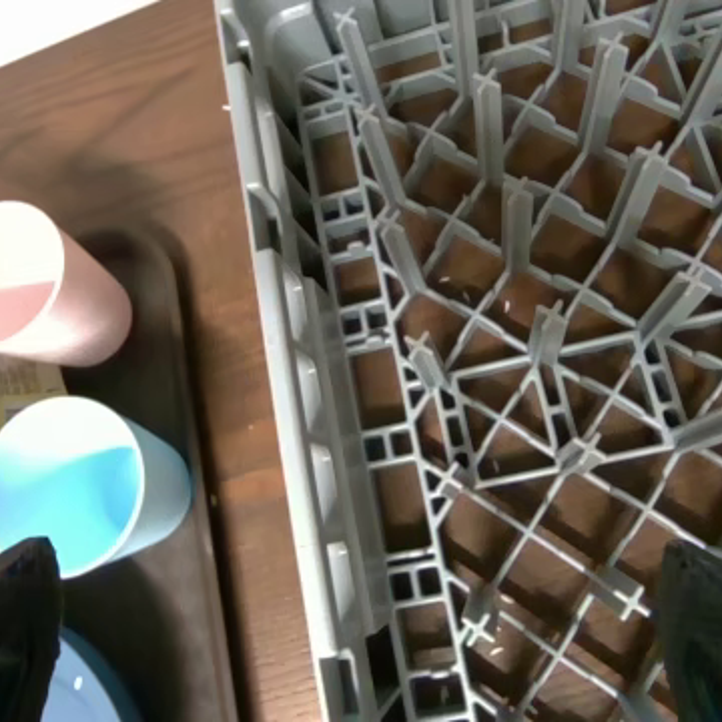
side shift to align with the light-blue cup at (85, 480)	146 mm to the left
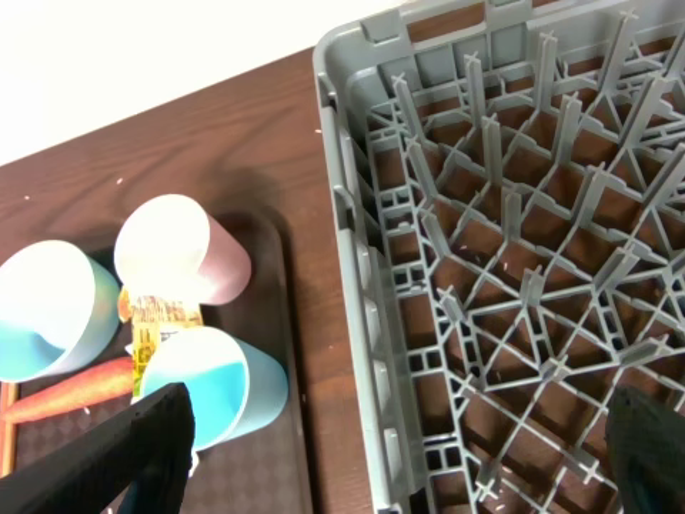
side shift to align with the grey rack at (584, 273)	126 mm to the right
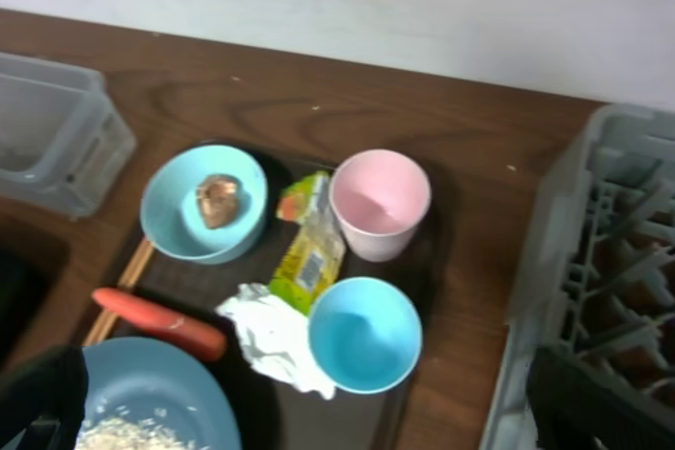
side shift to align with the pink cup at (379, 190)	55 mm to the right
